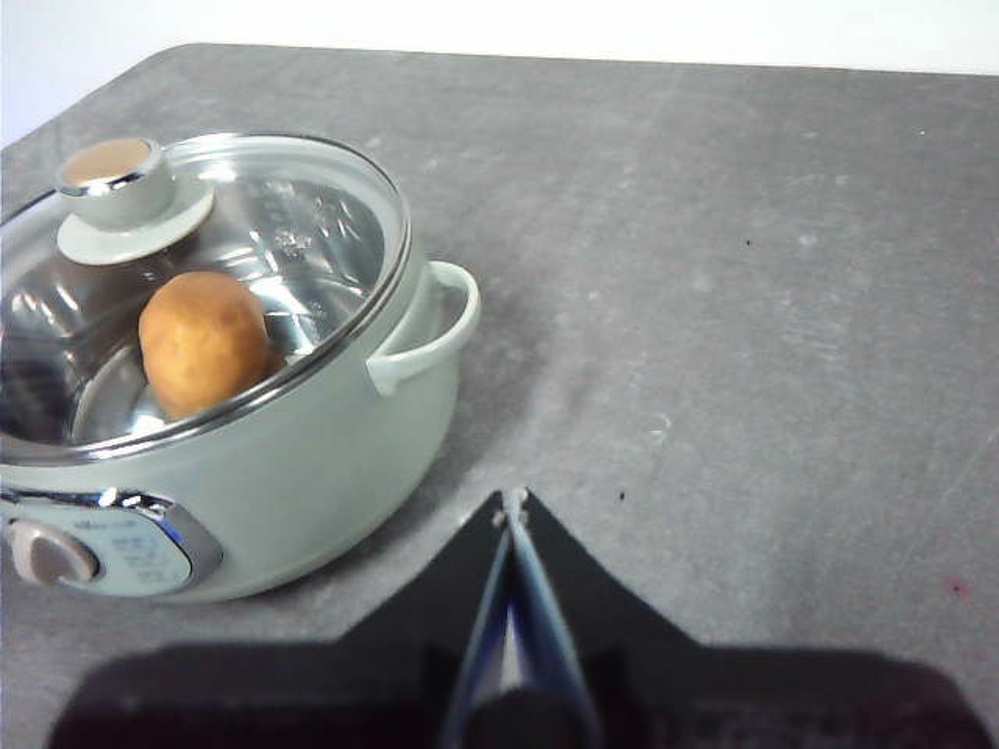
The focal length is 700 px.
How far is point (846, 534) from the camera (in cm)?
35.0
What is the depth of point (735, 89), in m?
0.670
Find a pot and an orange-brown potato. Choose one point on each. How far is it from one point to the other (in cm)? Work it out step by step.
Pot: at (216, 503), depth: about 29.1 cm
Orange-brown potato: at (203, 334), depth: about 35.2 cm
Difference in the image plane: about 7.9 cm
Depth difference = 35.2 - 29.1 = 6.1 cm
Total distance = sqrt(difference in the image plane^2 + depth difference^2) = sqrt(7.9^2 + 6.1^2) = 10.0 cm
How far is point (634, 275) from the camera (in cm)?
50.5
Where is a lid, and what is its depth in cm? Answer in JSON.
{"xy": [297, 217], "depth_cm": 42.1}
